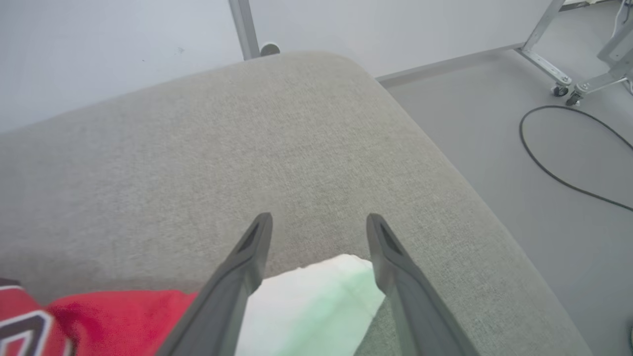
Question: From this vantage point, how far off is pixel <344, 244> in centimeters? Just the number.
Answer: 17.7

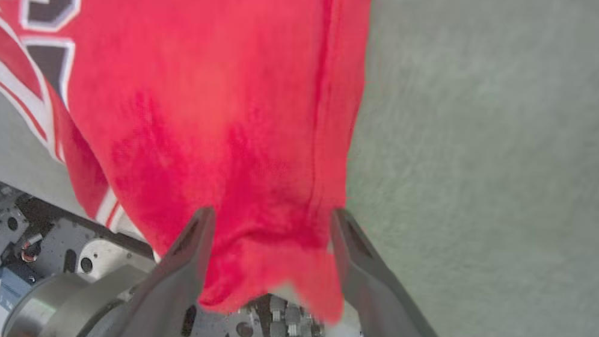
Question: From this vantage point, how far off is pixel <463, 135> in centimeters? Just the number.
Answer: 13.8

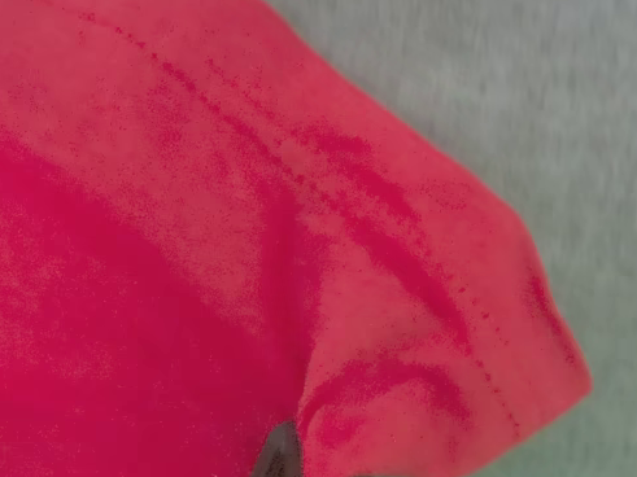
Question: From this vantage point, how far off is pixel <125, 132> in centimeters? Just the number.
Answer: 12.5

